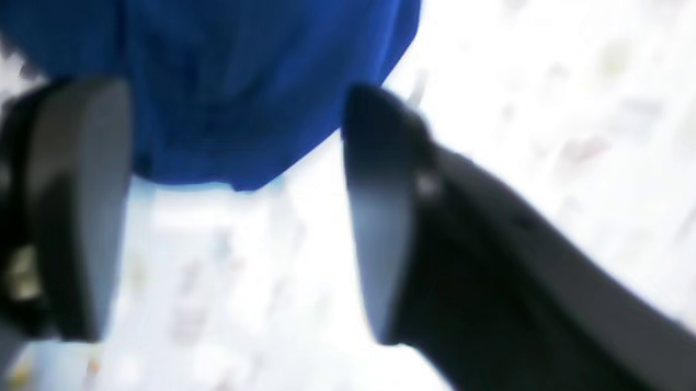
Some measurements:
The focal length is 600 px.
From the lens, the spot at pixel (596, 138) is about 23.2 centimetres away.
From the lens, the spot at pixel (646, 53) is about 22.9 centimetres away.
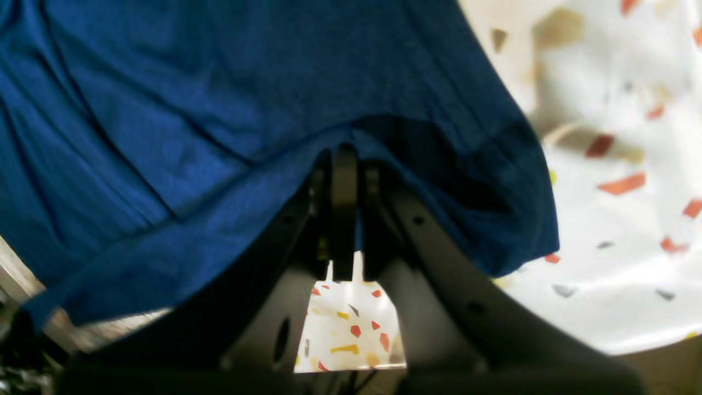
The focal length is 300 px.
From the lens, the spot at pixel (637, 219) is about 11.2 centimetres away.
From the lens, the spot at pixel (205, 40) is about 13.5 centimetres away.
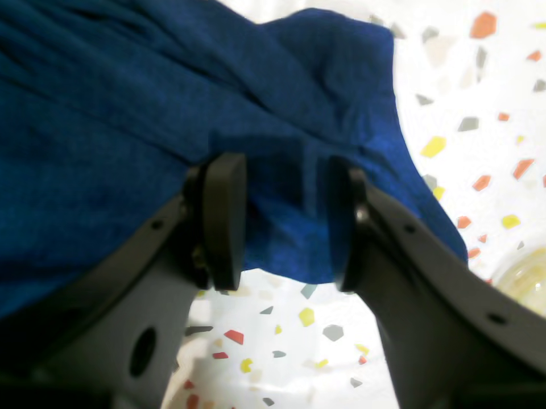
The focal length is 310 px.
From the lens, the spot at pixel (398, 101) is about 15.6 centimetres away.
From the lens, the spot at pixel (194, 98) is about 13.6 centimetres away.
